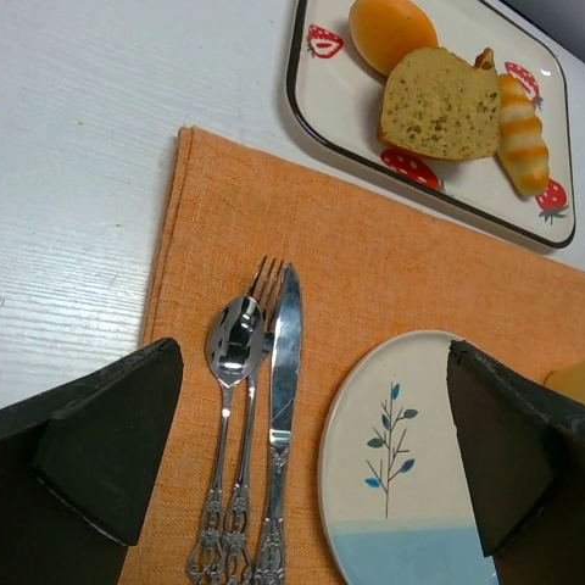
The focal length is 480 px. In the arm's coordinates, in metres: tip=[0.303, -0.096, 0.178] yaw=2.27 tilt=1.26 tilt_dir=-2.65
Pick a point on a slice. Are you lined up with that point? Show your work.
Slice: pixel (440, 102)
Going straight down, the gripper lands at: (174, 395)
Error right in the picture ~ 0.180 m
Error up in the picture ~ 0.246 m
Picture right, in the arm's axes = (cos(yaw), sin(yaw)) = (cos(2.27), sin(2.27)) = (-0.644, 0.765)
Picture up, in the arm's axes = (-sin(yaw), cos(yaw)) = (-0.765, -0.644)
Move = error right * picture right + error up * picture up = 0.180 * (-0.644, 0.765) + 0.246 * (-0.765, -0.644) = (-0.304, -0.021) m
Target = tip + move = (0.303, -0.096) + (-0.304, -0.021) = (-0.001, -0.117) m
Distance to move = sqrt((-0.304)**2 + (-0.021)**2) = 0.305 m
Lined up (within 0.02 m)? 0.305 >= 0.02, so no
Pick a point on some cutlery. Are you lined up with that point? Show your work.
Cutlery: pixel (285, 356)
Going straight down, the gripper lands at: (174, 395)
Error right in the picture ~ 0.070 m
Error up in the picture ~ 0.030 m
Picture right, in the arm's axes = (cos(yaw), sin(yaw)) = (cos(2.27), sin(2.27)) = (-0.644, 0.765)
Picture up, in the arm's axes = (-sin(yaw), cos(yaw)) = (-0.765, -0.644)
Move = error right * picture right + error up * picture up = 0.070 * (-0.644, 0.765) + 0.030 * (-0.765, -0.644) = (-0.068, 0.034) m
Target = tip + move = (0.303, -0.096) + (-0.068, 0.034) = (0.235, -0.062) m
Distance to move = sqrt((-0.068)**2 + 0.034**2) = 0.076 m
Lined up (within 0.02 m)? 0.076 >= 0.02, so no
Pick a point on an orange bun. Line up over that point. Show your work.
Orange bun: pixel (389, 29)
Going straight down, the gripper lands at: (174, 395)
Error right in the picture ~ 0.130 m
Error up in the picture ~ 0.299 m
Picture right, in the arm's axes = (cos(yaw), sin(yaw)) = (cos(2.27), sin(2.27)) = (-0.644, 0.765)
Picture up, in the arm's axes = (-sin(yaw), cos(yaw)) = (-0.765, -0.644)
Move = error right * picture right + error up * picture up = 0.130 * (-0.644, 0.765) + 0.299 * (-0.765, -0.644) = (-0.312, -0.093) m
Target = tip + move = (0.303, -0.096) + (-0.312, -0.093) = (-0.009, -0.189) m
Distance to move = sqrt((-0.312)**2 + (-0.093)**2) = 0.326 m
Already lined up (within 0.02 m)? 0.326 >= 0.02, so no
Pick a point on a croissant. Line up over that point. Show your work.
Croissant: pixel (524, 155)
Going straight down, the gripper lands at: (174, 395)
Error right in the picture ~ 0.310 m
Error up in the picture ~ 0.252 m
Picture right, in the arm's axes = (cos(yaw), sin(yaw)) = (cos(2.27), sin(2.27)) = (-0.644, 0.765)
Picture up, in the arm's axes = (-sin(yaw), cos(yaw)) = (-0.765, -0.644)
Move = error right * picture right + error up * picture up = 0.310 * (-0.644, 0.765) + 0.252 * (-0.765, -0.644) = (-0.392, 0.075) m
Target = tip + move = (0.303, -0.096) + (-0.392, 0.075) = (-0.089, -0.021) m
Distance to move = sqrt((-0.392)**2 + 0.075**2) = 0.399 m
Already lined up (within 0.02 m)? 0.399 >= 0.02, so no
